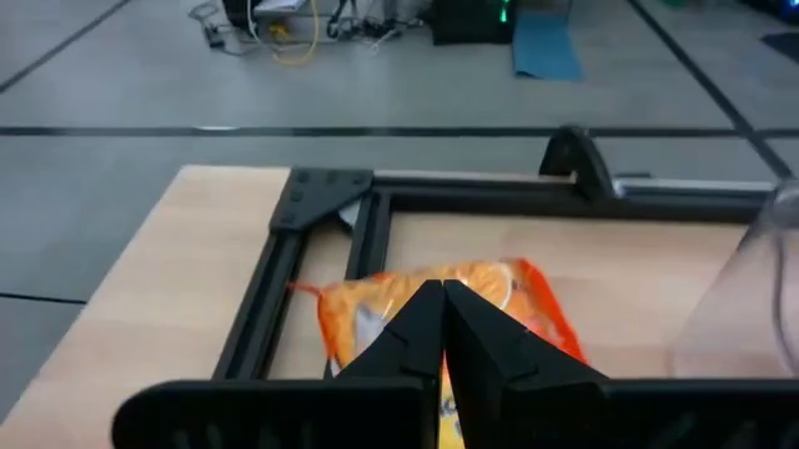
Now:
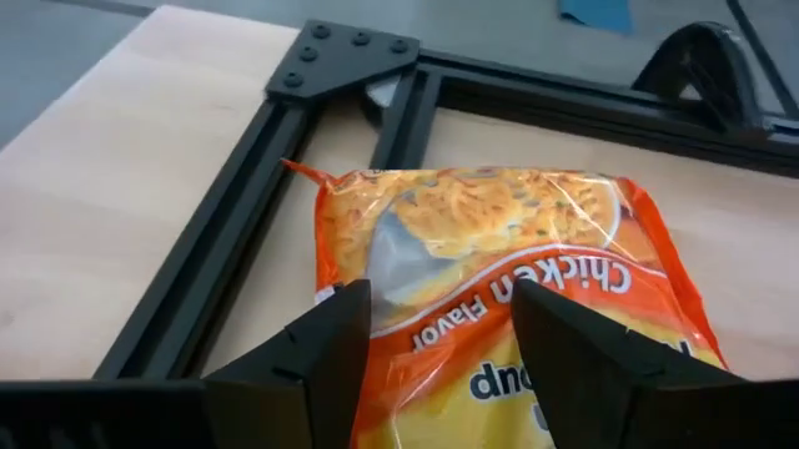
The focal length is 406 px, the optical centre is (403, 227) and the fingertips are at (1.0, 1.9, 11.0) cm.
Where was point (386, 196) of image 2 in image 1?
[360, 296]
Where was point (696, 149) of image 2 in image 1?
[579, 214]
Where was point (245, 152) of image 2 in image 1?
[261, 275]
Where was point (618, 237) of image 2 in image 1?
[508, 306]
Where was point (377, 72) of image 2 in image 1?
[344, 201]
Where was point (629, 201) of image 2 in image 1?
[519, 276]
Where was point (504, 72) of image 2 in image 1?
[434, 184]
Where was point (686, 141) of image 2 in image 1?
[570, 212]
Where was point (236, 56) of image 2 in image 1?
[244, 198]
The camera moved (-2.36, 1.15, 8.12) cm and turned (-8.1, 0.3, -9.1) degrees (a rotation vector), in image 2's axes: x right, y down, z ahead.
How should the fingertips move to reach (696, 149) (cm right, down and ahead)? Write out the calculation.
Same point in image 1: (579, 214)
Lens distortion: small
With the camera's turn undone = (579, 214) rotated by (8.1, -0.3, 9.1) degrees = (583, 185)
Disparity in x = 583 − 696 = -113 px
Pixels from centre = 583 − 403 = 180 px
Depth = (focal length × move right − pixels from centre × move ahead) ÷ disparity = (406 × (-2.36) − 180 × 8.12) ÷ (-113) = (-958.16 − 1461.6) ÷ (-113) = -2419.76 ÷ (-113) = 21.4 cm
Right of the camera ≈ 15.7 cm
Down from the camera ≈ -4.2 cm
Offset = (right, down, depth) − fingertips = (15.7, -4.2, 21.4) − (1.0, 1.9, 11.0) = (14.7, -6.1, 10.4) cm
Would the fingertips close on that exact spot? no
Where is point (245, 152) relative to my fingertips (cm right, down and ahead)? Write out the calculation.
Same point in image 1: (261, 275)
Lens distortion: small
With the camera's turn undone = (261, 275) rotated by (8.1, -0.3, 9.1) degrees = (258, 194)
Disparity in y = 194 − 152 = 42 px
Pixels from centre = 194 − 227 = -33 px
Depth = (focal length × move down − pixels from centre × move ahead) ÷ disparity = (406 × 1.15 − (-33) × 8.12) ÷ 42 = (466.9 − (-267.96)) ÷ 42 = 734.86 ÷ 42 = 17.5 cm
Right of the camera = (x − centre x) × depth ÷ focal length = (245 − 403) × 17.5 ÷ 406 = -6.8 cm
Down from the camera = (y − centre y) × depth ÷ focal length = (152 − 227) × 17.5 ÷ 406 = -3.2 cm
Offset = (right, down, depth) − fingertips = (-6.8, -3.2, 17.5) − (1.0, 1.9, 11.0) = (-7.8, -5.1, 6.5) cm
Would the fingertips close on that exact spot? no
